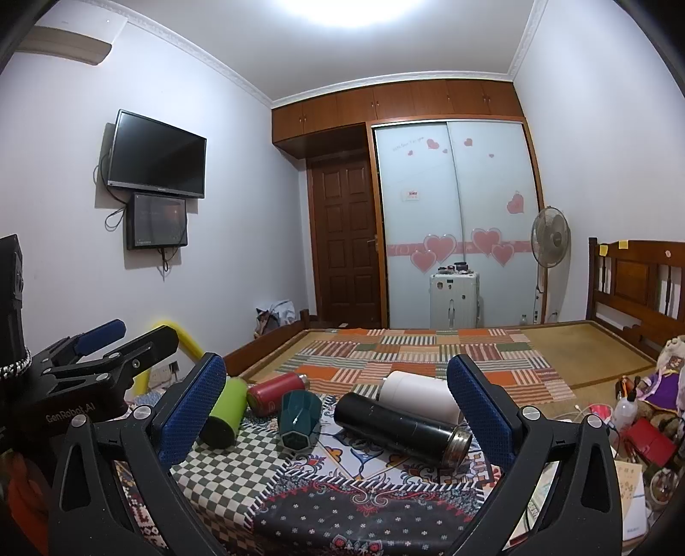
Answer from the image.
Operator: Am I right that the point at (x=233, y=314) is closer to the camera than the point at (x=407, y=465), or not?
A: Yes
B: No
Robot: B
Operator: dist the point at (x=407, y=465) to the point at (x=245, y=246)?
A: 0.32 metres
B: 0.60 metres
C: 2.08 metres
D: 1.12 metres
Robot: C
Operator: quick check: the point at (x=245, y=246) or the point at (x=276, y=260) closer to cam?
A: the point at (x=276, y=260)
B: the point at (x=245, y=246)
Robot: B
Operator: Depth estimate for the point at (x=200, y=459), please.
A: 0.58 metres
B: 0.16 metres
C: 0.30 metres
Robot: C
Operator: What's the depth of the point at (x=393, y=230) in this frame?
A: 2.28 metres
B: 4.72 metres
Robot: A
